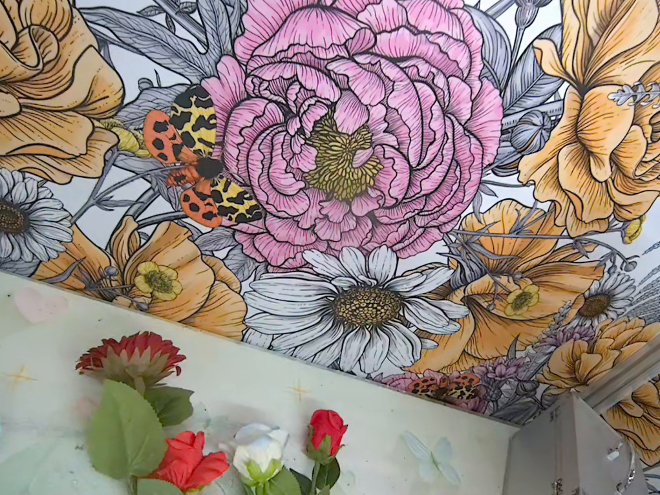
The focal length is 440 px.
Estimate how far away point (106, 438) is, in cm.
42.7
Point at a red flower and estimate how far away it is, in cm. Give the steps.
Position in the image: (188, 470)
Opposite edges: (167, 450), (219, 477)
Size in pixels = √((219 - 167)² + (477 - 450)²) = 59 px
Real size ≈ 5.6 cm
Depth = focal length × real size / size in pixels = 440 × 5.6 / 59 = 41.8 cm
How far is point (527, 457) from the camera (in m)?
0.77
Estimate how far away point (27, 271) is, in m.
0.53
